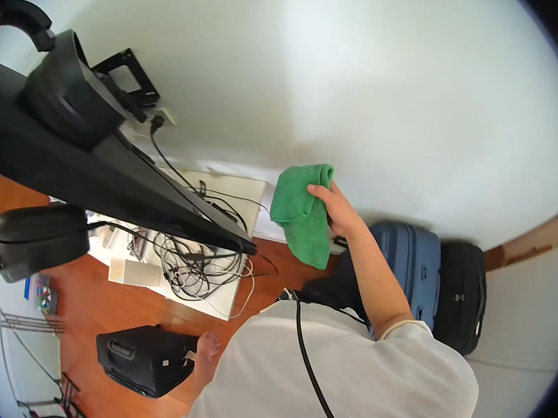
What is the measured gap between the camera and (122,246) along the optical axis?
2.220ft

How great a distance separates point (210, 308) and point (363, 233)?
1.631ft

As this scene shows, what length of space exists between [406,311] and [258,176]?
58.9cm

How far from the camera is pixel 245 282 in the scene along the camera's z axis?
0.642 metres

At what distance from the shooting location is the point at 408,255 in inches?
25.07

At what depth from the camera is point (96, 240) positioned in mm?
668

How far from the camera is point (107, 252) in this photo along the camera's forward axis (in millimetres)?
678

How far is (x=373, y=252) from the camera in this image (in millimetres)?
370

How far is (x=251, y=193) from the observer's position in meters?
0.729

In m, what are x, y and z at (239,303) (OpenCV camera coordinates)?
(-0.126, 0.305, 0.644)

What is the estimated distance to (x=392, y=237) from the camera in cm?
67.1

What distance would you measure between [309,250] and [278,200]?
5.01 inches

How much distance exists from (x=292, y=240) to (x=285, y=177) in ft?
0.452

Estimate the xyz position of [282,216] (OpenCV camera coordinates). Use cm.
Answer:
(0.7, 1.7, 46.9)

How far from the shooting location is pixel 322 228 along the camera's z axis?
42.2 cm

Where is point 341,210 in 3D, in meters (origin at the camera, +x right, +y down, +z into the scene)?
(0.114, 0.002, 0.382)
